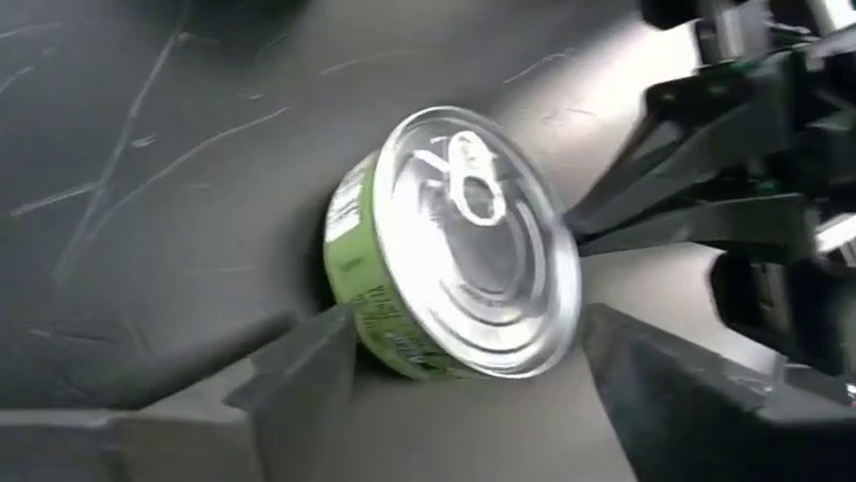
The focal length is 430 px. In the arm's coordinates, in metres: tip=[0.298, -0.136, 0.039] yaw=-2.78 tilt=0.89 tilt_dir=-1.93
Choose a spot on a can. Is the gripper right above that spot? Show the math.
Can: at (455, 248)
Spot straight below the gripper: (447, 323)
Offset right in the picture ≈ 0.006 m
Offset up in the picture ≈ 0.022 m
Picture right, in the arm's axes = (cos(yaw), sin(yaw)) = (cos(-2.78), sin(-2.78)) = (-0.935, -0.354)
Picture up, in the arm's axes = (-sin(yaw), cos(yaw)) = (0.354, -0.935)
Move = offset right × picture right + offset up × picture up = 0.006 × (-0.935, -0.354) + 0.022 × (0.354, -0.935) = (0.002, -0.023) m
Target = tip + move = (0.298, -0.136) + (0.002, -0.023) = (0.300, -0.159) m
Length of the move = √(0.002² + (-0.023)²) = 0.023 m
Lined up (within 0.02 m)? 0.023 ≥ 0.02, so no
